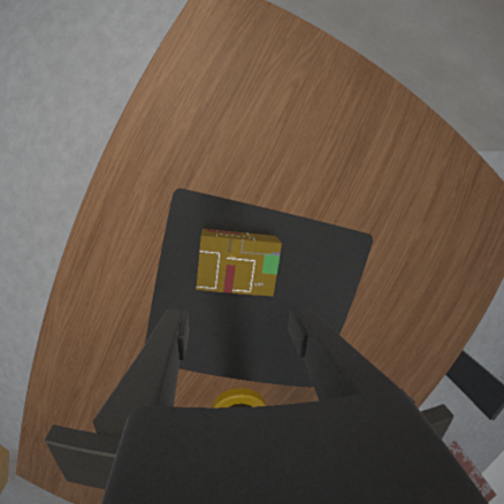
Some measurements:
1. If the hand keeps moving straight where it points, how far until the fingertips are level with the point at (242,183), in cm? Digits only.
28.9
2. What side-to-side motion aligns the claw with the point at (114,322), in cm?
left: 16.4
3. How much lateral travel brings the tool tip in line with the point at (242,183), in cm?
right: 2.6
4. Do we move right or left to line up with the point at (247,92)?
right
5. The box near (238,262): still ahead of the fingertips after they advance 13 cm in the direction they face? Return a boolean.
true
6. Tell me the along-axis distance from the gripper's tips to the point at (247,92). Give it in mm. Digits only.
289
